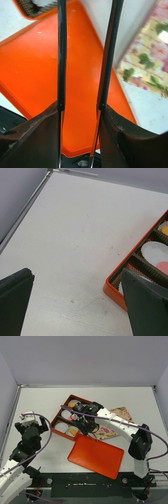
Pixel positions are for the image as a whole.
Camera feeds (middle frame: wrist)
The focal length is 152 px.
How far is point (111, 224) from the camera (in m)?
0.468
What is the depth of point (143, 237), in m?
0.377
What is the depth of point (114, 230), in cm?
45.6
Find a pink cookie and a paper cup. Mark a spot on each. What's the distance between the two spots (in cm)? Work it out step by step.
Pink cookie: pixel (166, 269), depth ≈ 37.5 cm
Paper cup: pixel (157, 252), depth ≈ 40.7 cm
Gap in the image plane ≈ 4.3 cm
Depth gap = 40.7 − 37.5 = 3.2 cm
Distance = √(gap in the image plane² + depth gap²) = √(4.3² + 3.2²) = 5.4 cm
